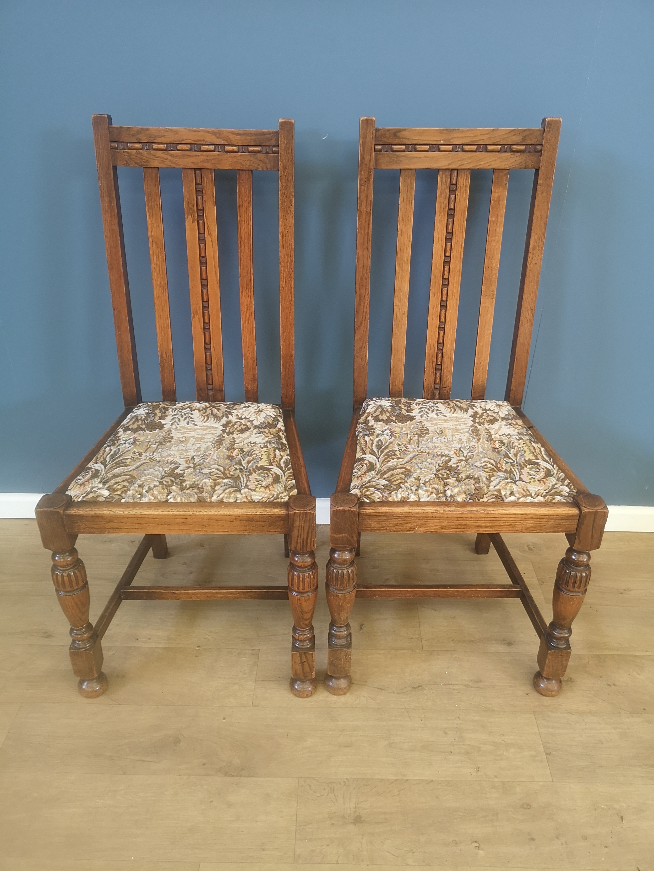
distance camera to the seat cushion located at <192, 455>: 4.7 ft
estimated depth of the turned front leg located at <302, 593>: 4.6 ft
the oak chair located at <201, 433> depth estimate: 5.0 ft
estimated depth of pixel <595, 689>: 4.9 ft
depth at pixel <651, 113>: 5.1 ft
